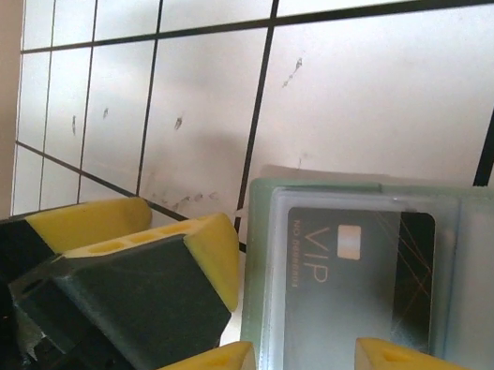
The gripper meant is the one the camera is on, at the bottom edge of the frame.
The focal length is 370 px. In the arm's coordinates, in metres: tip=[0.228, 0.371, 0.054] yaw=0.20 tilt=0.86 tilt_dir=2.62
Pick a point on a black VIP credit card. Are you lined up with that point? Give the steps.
Black VIP credit card: at (359, 265)
Going straight down, the gripper lands at: (385, 329)
Gap right in the picture ≈ -0.009 m
Gap up in the picture ≈ 0.021 m
Picture right, in the arm's axes = (cos(yaw), sin(yaw)) = (cos(0.20), sin(0.20)) = (0.980, 0.199)
Picture up, in the arm's axes = (-sin(yaw), cos(yaw)) = (-0.199, 0.980)
Move = gap right × picture right + gap up × picture up = -0.009 × (0.980, 0.199) + 0.021 × (-0.199, 0.980) = (-0.013, 0.019) m
Goal = tip + move = (0.228, 0.371) + (-0.013, 0.019) = (0.215, 0.390) m
Length of the move = √((-0.013)² + 0.019²) = 0.023 m
Lined up (within 0.02 m)? 0.023 ≥ 0.02, so no
